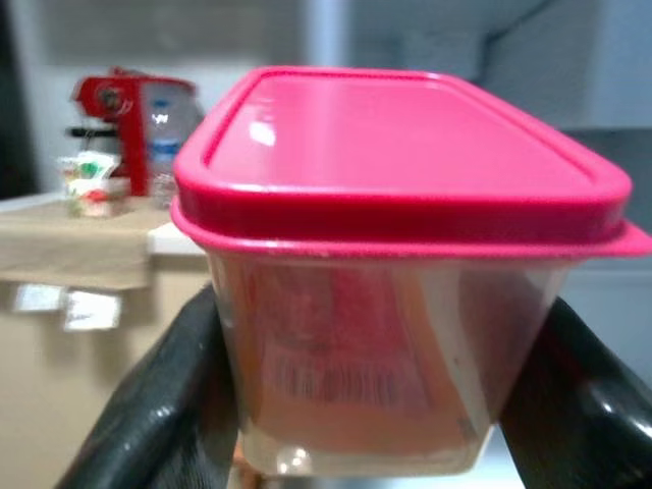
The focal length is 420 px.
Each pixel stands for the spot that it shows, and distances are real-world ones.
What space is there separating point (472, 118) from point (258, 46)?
100.0cm

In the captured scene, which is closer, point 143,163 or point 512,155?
point 512,155

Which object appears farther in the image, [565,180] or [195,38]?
[195,38]

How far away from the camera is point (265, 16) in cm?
94.0

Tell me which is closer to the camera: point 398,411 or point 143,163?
point 398,411

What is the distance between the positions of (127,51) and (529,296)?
115.6cm

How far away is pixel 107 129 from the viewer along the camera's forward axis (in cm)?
91.8

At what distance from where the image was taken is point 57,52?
0.99 metres

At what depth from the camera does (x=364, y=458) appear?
0.08 metres

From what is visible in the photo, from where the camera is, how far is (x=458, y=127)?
3.05 inches

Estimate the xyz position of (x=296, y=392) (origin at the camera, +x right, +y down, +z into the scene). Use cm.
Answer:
(-0.6, 2.6, 7.3)

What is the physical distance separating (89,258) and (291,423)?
66.9cm

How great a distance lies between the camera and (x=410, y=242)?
5.4cm

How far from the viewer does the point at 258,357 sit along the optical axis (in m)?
0.07

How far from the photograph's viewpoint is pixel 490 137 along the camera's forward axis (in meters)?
0.07

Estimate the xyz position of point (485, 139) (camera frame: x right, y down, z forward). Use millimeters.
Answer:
(28, -19, 73)

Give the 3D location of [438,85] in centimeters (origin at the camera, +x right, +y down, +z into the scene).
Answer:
(2.9, -4.2, 10.8)

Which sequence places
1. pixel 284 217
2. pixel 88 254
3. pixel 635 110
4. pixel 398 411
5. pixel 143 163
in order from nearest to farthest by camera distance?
pixel 284 217 → pixel 398 411 → pixel 635 110 → pixel 88 254 → pixel 143 163

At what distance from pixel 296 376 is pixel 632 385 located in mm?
50

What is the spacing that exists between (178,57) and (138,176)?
0.31 m

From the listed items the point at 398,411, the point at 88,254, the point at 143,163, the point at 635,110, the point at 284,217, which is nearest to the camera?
the point at 284,217

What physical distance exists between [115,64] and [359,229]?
45.61 inches

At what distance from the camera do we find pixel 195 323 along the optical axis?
0.07 metres
